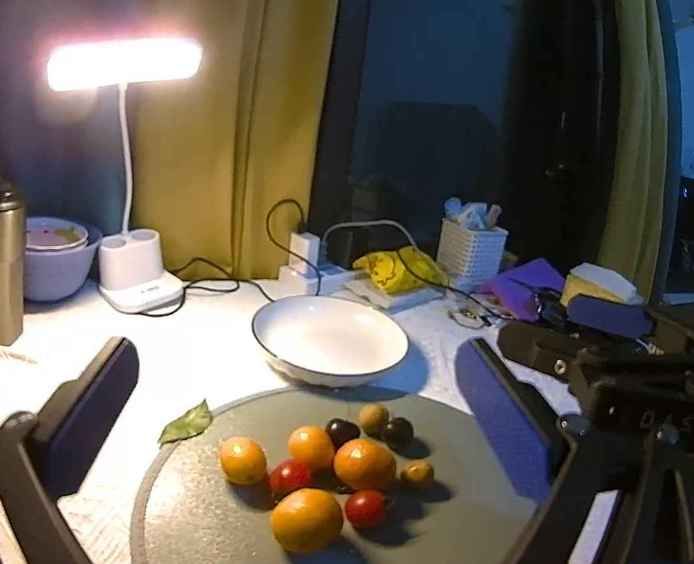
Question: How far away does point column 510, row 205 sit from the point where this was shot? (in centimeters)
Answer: The camera is 111.7 cm from point column 510, row 205.

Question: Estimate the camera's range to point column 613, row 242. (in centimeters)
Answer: It's roughly 90.9 cm from the lens.

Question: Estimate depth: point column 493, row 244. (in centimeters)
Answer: The depth is 66.0 cm.

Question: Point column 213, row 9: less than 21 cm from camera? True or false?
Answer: False

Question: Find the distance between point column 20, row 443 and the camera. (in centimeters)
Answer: It's about 5.1 cm away.

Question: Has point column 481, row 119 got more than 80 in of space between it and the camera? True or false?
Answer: False

